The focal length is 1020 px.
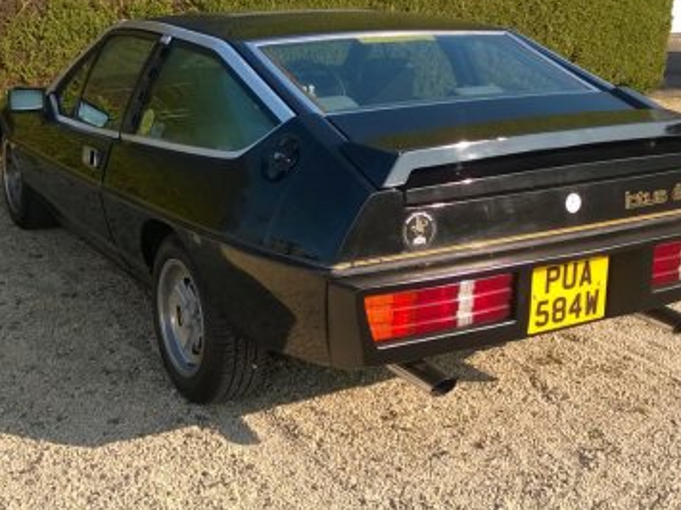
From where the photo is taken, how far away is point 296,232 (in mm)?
2935

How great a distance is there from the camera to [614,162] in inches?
124

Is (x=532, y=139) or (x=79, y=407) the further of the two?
(x=79, y=407)

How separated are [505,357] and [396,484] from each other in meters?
1.03

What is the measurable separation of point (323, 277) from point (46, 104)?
2.65 meters

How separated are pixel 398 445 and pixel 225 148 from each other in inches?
44.4

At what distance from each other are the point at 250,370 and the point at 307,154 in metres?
0.86

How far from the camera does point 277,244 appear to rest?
2.98m

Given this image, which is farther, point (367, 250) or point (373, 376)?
point (373, 376)

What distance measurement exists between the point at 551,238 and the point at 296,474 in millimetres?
1070

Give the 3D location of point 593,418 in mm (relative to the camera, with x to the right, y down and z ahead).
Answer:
(874, 566, 3459)

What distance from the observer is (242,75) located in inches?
138

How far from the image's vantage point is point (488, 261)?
2.92 metres

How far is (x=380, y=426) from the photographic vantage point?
11.3 feet

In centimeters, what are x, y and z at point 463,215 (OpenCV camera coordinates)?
(35, -11, 291)

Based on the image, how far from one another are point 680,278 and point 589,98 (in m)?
0.73

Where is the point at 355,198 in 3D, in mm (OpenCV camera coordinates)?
(44, -158, 2836)

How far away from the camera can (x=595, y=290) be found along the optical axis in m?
3.11

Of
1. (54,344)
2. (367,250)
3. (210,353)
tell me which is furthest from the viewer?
(54,344)

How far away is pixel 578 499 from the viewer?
296cm

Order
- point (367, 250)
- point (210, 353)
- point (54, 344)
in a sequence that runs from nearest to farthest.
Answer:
1. point (367, 250)
2. point (210, 353)
3. point (54, 344)

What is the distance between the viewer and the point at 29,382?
387cm

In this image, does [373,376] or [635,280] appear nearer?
[635,280]
